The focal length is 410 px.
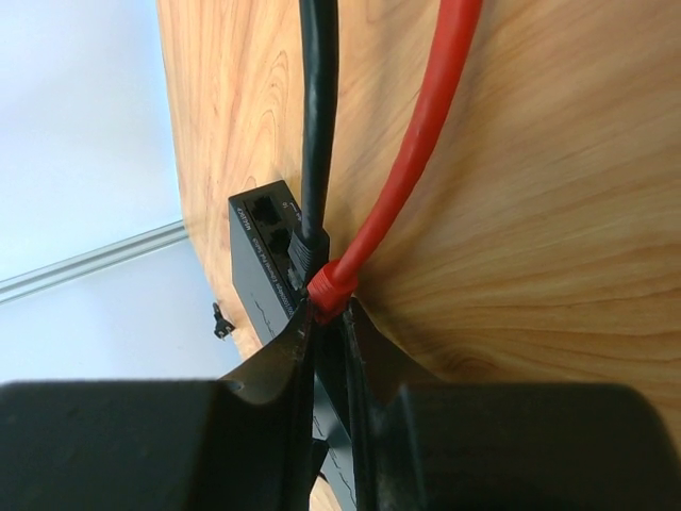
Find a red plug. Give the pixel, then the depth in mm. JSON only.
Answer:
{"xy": [332, 285], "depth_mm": 125}

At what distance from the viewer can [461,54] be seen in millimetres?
64

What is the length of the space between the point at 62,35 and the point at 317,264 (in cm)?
28.4

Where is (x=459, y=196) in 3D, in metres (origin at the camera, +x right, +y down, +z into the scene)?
(0.026, -0.012, 0.086)

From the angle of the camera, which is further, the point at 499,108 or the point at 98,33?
the point at 98,33

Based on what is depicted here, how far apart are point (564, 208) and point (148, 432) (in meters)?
0.06

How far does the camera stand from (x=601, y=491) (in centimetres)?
2.9

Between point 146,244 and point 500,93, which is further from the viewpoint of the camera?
point 146,244

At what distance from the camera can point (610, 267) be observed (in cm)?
6.2

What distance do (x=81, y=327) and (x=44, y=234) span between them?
0.726 feet

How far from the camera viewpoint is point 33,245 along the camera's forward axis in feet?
1.91

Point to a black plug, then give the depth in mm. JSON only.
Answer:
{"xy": [306, 250], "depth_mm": 125}

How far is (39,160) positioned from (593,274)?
0.48 metres

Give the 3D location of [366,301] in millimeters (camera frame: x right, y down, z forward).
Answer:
(11, 17, 149)

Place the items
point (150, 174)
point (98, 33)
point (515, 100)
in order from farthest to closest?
point (150, 174)
point (98, 33)
point (515, 100)

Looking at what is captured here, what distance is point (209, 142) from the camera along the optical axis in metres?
0.28

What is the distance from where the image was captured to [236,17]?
156 mm

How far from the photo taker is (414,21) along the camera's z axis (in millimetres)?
78

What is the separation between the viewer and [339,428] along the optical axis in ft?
0.48
